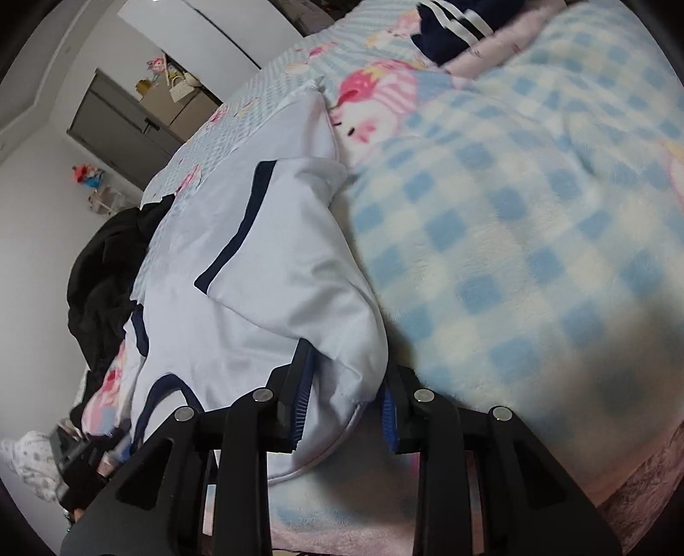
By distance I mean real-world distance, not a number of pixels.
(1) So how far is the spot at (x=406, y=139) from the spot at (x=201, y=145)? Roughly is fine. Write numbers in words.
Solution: Ninety-seven centimetres
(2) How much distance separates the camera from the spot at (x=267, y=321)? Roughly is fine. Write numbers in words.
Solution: Twelve centimetres
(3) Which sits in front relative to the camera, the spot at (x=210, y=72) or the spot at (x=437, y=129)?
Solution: The spot at (x=437, y=129)
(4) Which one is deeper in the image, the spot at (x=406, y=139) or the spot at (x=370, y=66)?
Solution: The spot at (x=370, y=66)
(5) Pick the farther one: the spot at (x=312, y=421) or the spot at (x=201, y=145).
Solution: The spot at (x=201, y=145)
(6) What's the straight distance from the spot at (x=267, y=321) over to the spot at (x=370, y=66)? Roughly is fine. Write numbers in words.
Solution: Thirty-one centimetres
